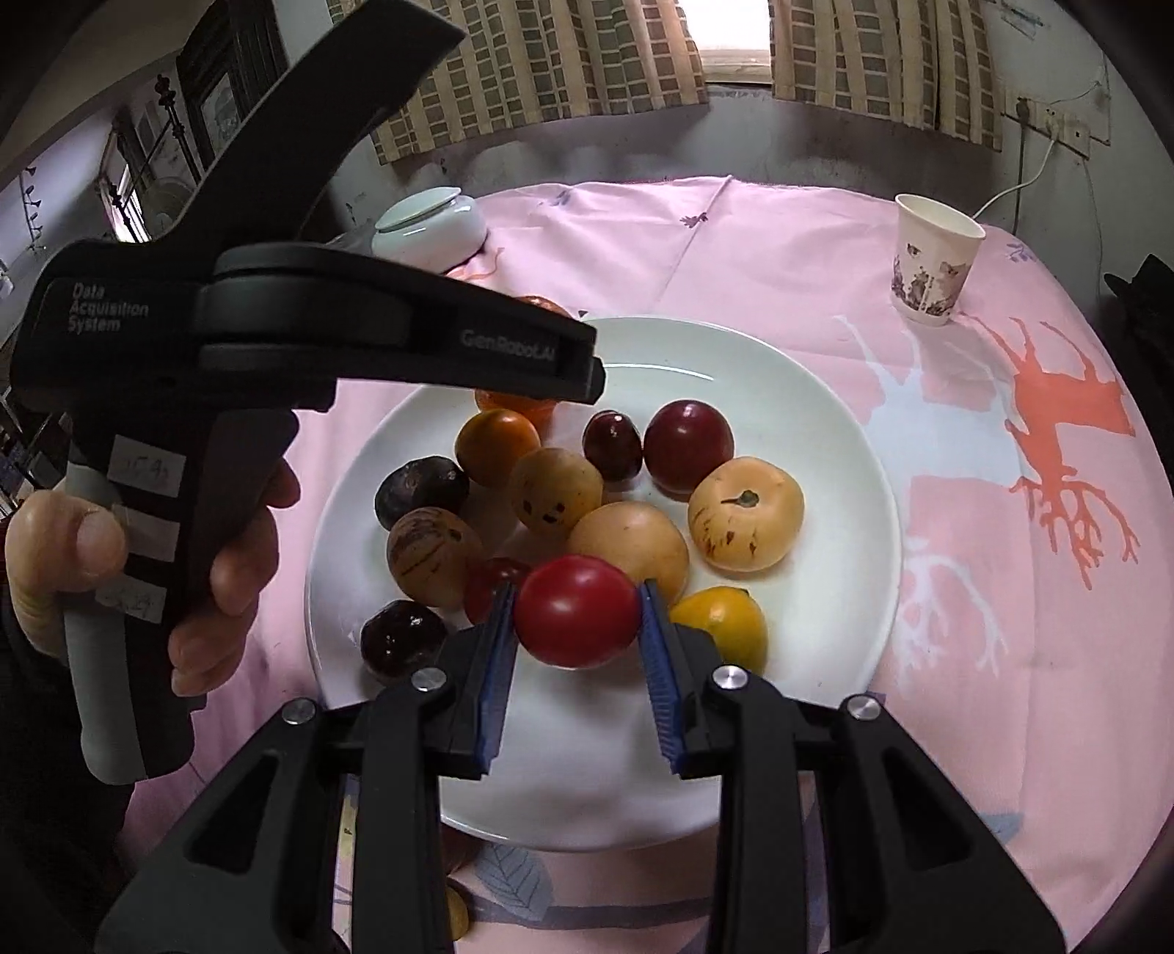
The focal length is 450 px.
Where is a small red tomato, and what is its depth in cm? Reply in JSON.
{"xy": [577, 610], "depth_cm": 11.1}
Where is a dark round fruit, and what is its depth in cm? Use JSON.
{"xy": [430, 481], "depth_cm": 20.3}
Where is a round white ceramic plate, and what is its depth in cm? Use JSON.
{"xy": [580, 776], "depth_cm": 13.2}
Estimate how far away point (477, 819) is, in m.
0.108
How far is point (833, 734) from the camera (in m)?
0.063
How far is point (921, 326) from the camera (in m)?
0.241
